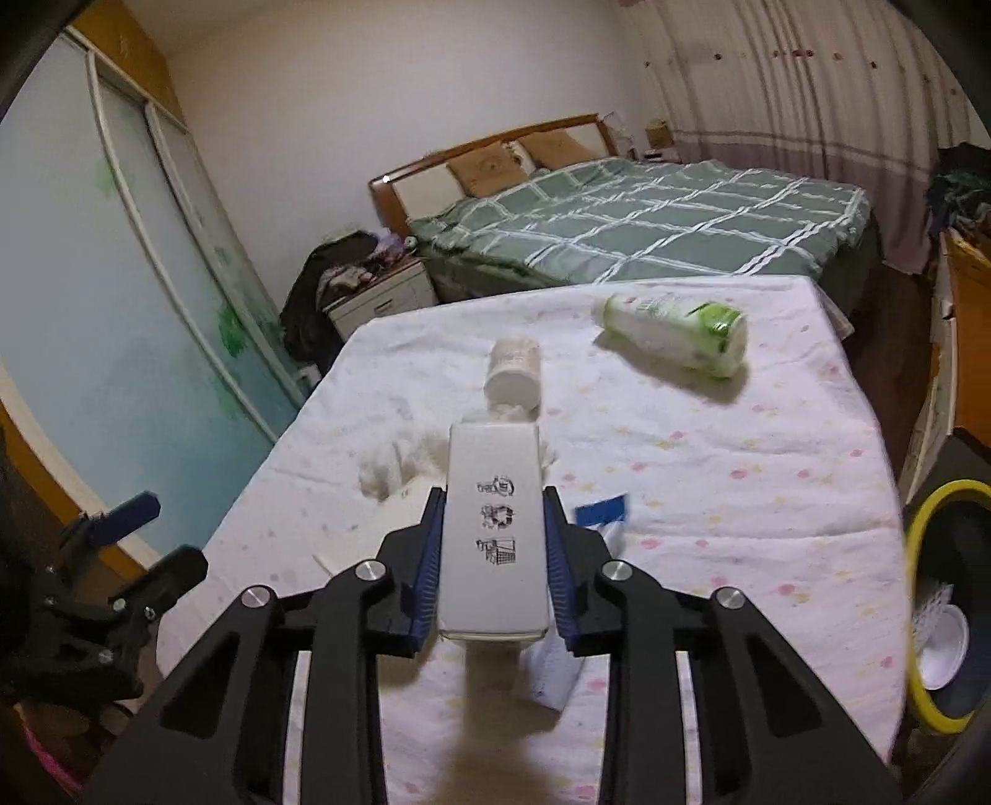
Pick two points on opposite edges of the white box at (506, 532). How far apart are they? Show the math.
Physical size ≈ 2.7 cm
Edge pixels: (442, 532), (544, 532)
Apparent size = 544 − 442 = 102 px
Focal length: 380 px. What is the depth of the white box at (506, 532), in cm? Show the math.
Distance = focal length × physical size ÷ apparent size = 380 × 2.7 ÷ 102 = 10.1 cm
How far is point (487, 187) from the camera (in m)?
2.087
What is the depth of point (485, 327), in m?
0.457
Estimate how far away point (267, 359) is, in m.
1.505
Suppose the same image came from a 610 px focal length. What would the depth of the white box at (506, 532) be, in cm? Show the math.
Distance = focal length × physical size ÷ apparent size = 610 × 2.7 ÷ 102 = 16.1 cm
